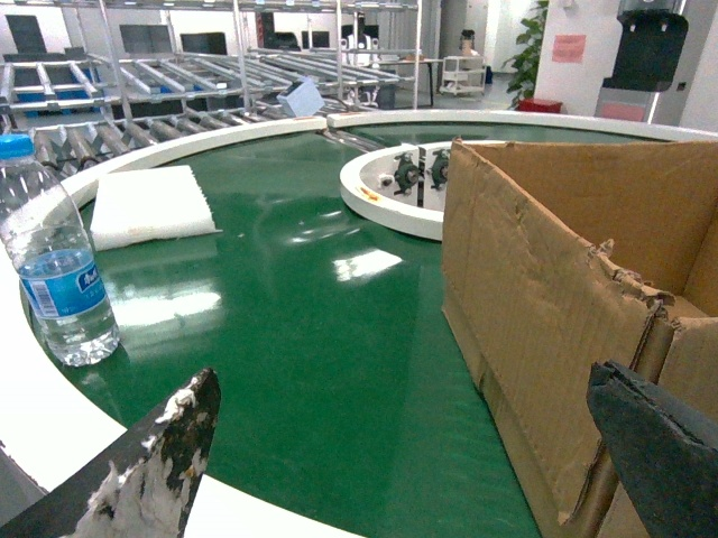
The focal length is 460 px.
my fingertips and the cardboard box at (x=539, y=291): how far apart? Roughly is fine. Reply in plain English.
The separation between the fingertips and the cardboard box at (x=539, y=291) measures 8 inches.
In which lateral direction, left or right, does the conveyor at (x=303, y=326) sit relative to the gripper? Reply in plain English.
Aligning the TCP with the conveyor at (x=303, y=326) requires a shift to the left.
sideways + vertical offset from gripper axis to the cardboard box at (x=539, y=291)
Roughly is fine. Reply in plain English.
The sideways and vertical offset from the gripper's axis to the cardboard box at (x=539, y=291) is 4 inches right and 3 inches down.
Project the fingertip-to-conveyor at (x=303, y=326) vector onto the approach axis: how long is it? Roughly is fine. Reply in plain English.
The fingertips would draw level with the conveyor at (x=303, y=326) after a forward move of 13 inches.
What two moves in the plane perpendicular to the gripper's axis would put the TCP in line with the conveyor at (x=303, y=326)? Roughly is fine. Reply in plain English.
The in-plane displacement from the gripper axis to the conveyor at (x=303, y=326) amounts to 3 inches left and 9 inches down.
